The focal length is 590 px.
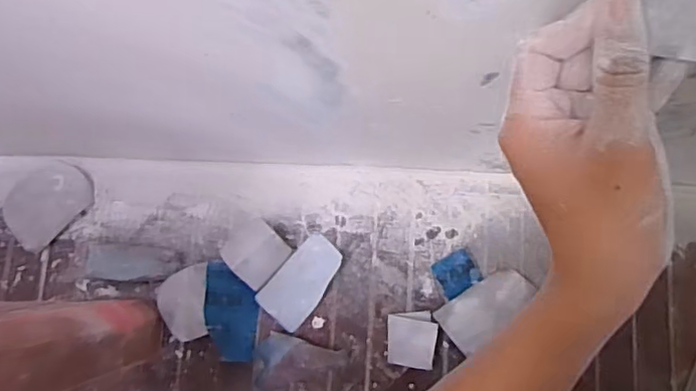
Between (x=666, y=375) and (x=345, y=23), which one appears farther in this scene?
(x=666, y=375)

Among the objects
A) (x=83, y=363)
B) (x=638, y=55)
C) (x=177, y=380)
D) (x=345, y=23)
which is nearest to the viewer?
(x=638, y=55)

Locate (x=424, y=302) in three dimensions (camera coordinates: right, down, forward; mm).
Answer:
(83, 114, 632)

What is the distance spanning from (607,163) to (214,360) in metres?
0.486

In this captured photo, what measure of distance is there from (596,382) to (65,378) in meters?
0.505

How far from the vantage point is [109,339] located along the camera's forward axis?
1.679 ft

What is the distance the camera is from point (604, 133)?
234 mm

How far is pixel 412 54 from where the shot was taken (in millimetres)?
386

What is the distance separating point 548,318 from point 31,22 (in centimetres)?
58.5

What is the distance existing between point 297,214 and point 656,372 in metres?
0.415

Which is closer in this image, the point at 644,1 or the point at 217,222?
the point at 644,1

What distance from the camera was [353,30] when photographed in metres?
0.364

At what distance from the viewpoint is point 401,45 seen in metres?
0.376

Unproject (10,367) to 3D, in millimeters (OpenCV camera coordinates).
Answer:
(-221, 112, 383)

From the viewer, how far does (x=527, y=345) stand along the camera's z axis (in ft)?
0.893

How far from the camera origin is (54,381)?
43.6cm

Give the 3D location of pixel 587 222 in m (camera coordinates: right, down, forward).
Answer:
(0.100, 0.011, 0.245)

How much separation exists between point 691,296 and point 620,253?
472mm

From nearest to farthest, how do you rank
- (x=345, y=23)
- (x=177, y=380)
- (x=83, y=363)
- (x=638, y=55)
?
(x=638, y=55)
(x=345, y=23)
(x=83, y=363)
(x=177, y=380)

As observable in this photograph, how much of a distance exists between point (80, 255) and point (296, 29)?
1.356ft

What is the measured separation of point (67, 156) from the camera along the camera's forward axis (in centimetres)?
67.0

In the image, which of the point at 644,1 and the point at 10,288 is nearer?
the point at 644,1

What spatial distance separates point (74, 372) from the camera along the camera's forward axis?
46.4 centimetres
